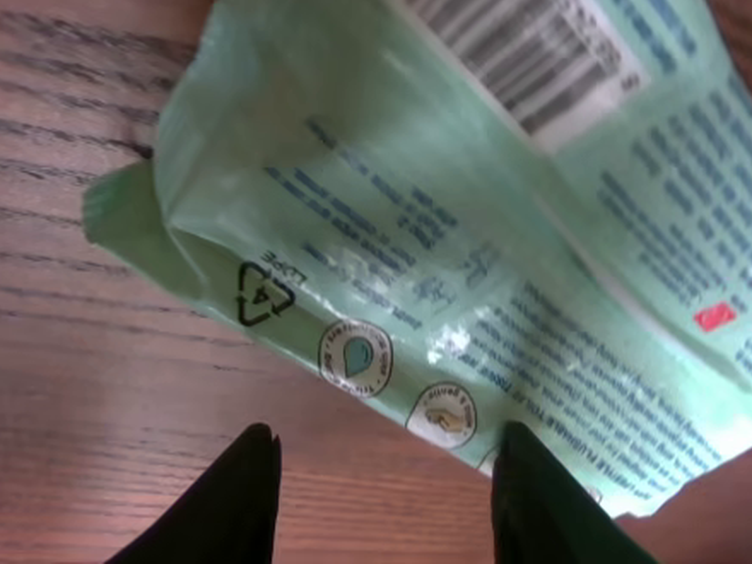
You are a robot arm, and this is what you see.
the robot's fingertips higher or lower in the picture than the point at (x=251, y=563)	higher
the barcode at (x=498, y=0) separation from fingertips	7cm
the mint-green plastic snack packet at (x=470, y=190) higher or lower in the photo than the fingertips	higher
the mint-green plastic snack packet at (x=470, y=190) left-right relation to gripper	right
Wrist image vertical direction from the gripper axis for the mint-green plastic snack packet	up
